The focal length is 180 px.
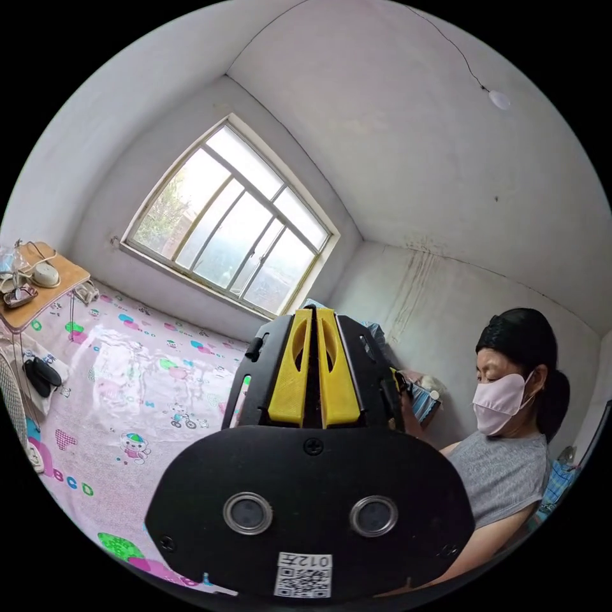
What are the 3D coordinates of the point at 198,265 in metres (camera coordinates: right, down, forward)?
(-1.146, -0.482, 1.648)

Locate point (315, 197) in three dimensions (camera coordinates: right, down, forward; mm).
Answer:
(93, -1442, 2023)

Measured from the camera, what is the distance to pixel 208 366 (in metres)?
1.156

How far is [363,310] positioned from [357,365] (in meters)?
2.527

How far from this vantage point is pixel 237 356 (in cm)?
161.3

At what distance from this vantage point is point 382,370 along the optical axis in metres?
0.078

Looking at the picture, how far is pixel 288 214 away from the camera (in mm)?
2090

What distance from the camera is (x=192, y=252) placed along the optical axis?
155.9 centimetres

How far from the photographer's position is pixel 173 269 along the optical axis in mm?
1465

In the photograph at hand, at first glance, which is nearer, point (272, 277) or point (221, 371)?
point (221, 371)

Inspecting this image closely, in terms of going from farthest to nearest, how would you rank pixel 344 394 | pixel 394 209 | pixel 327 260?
pixel 327 260
pixel 394 209
pixel 344 394

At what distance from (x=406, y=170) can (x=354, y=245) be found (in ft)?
5.335

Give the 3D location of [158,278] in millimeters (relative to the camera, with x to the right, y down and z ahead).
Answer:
(-1379, -307, 1302)

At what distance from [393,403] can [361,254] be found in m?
3.090

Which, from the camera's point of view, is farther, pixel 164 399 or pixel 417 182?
pixel 417 182

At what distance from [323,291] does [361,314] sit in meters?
0.671

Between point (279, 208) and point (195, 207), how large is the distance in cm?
98.7

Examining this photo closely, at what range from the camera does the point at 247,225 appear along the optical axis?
181.3 cm

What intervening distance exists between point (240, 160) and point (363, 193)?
4.928 ft

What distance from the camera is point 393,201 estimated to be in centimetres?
173.7

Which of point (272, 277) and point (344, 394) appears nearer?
point (344, 394)

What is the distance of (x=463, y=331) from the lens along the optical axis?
1588mm

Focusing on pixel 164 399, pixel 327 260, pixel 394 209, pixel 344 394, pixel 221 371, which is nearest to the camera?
pixel 344 394
